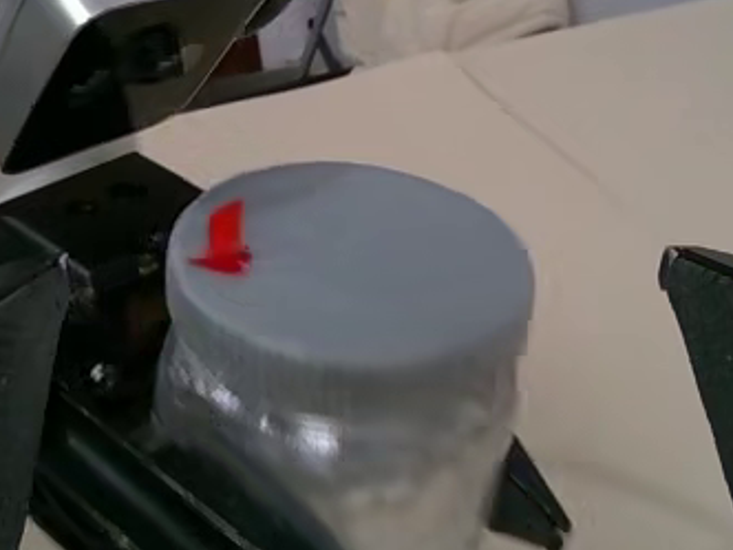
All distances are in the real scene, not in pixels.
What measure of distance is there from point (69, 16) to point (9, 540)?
0.201ft

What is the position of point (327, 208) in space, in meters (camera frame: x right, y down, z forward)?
(-0.005, -0.009, 0.115)

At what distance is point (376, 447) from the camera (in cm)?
10.1

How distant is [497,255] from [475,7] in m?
1.016

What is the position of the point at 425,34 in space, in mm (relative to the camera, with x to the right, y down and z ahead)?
(75, -309, 1100)

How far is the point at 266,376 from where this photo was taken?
95 millimetres

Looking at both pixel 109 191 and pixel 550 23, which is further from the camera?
pixel 550 23

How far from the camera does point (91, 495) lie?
11.1cm

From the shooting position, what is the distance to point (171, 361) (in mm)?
106

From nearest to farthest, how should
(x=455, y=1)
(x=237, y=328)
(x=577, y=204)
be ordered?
(x=237, y=328)
(x=577, y=204)
(x=455, y=1)

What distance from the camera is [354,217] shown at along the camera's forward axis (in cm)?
11.3

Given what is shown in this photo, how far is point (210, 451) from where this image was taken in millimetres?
105

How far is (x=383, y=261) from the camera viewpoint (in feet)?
0.343

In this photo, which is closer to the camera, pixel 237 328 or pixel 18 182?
pixel 237 328

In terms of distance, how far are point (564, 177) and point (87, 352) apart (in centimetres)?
38.5

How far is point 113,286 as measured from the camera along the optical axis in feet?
0.455

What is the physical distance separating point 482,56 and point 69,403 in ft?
1.838
